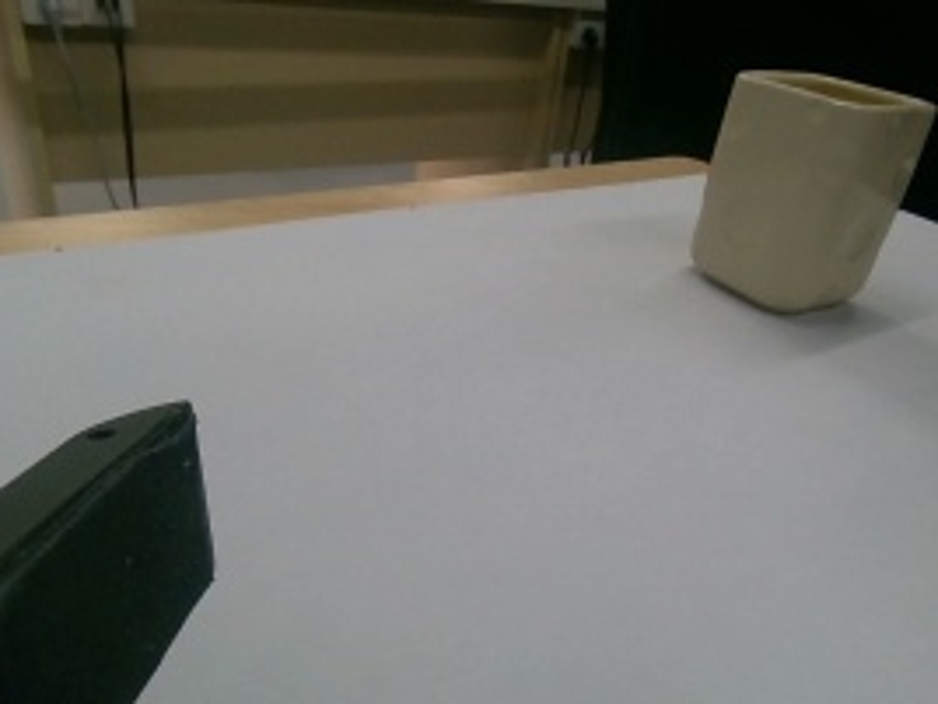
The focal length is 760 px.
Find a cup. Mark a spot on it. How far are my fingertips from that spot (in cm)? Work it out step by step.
Where the fingertips would meet: at (571, 434), depth ≈ 11.2 cm
Cup: at (806, 190), depth ≈ 36.9 cm
Ahead = object depth − fingertip depth = 36.9 − 11.2 = 25.7 cm
Right of the fingertips ≈ 13.7 cm
Down from the fingertips ≈ -11.4 cm
Straight-line distance = √(ahead² + right² + down²) = √(25.7² + 13.7² + (-11.4)²) = 31.3 cm
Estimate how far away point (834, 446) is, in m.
0.308
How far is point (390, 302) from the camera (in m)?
0.365
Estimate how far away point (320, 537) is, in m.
0.229
